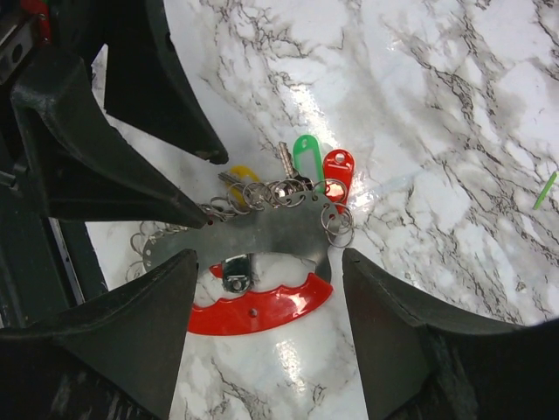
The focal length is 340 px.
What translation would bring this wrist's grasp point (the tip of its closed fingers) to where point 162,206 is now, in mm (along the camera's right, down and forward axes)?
(-55, -22, 28)

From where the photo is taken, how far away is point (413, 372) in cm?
6.9

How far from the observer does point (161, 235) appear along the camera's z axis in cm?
26.1

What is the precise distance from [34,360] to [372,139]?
0.234 metres

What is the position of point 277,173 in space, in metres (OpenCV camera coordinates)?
(-0.003, -0.029, 0.259)

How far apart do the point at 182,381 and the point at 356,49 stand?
0.282m

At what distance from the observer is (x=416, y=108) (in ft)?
0.804

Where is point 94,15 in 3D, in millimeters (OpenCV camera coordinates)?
(-74, -78, 135)

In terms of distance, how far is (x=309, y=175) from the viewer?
0.815 ft

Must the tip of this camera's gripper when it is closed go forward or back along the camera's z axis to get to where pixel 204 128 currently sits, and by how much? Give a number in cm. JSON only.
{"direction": "forward", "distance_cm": 4.8}

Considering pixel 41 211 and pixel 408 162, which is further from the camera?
pixel 408 162

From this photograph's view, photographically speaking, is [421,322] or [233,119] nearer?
[421,322]

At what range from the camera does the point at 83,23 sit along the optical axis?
4.98 inches

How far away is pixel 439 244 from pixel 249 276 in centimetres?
13.4

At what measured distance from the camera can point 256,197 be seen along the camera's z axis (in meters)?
0.251

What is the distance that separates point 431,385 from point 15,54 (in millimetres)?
140

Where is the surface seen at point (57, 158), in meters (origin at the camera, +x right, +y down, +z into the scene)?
(-0.091, -0.021, 0.137)

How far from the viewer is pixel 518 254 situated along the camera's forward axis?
22.2cm

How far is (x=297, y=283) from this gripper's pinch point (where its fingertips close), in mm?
104

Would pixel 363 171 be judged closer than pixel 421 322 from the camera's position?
No

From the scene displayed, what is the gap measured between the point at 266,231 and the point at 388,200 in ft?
0.290

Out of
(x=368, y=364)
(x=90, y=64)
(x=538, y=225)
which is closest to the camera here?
(x=368, y=364)

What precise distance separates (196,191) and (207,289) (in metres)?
0.076

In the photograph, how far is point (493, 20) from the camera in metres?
0.242

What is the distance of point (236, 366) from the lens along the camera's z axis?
24.8 cm

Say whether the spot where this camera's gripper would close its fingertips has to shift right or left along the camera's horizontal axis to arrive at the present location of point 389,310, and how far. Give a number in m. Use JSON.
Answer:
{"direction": "right", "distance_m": 0.032}

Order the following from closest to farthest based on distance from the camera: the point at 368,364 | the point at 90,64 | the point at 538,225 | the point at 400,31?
the point at 368,364
the point at 90,64
the point at 538,225
the point at 400,31
